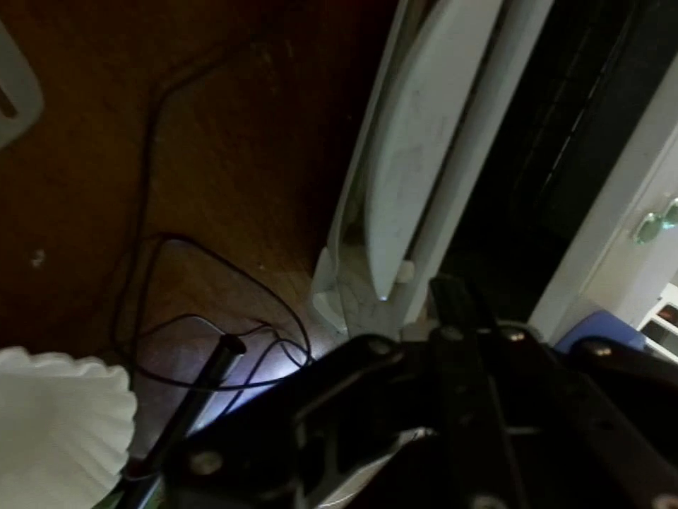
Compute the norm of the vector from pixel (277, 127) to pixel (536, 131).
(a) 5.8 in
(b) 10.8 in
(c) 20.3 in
b

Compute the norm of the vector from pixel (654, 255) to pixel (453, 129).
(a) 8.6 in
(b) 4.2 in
a

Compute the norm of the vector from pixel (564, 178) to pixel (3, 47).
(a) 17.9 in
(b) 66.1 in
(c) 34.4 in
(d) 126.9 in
a

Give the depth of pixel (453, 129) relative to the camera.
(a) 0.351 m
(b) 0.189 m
b

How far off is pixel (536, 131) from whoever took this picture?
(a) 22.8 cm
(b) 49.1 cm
b

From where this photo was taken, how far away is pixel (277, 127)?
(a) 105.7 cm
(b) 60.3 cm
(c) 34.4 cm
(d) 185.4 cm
c

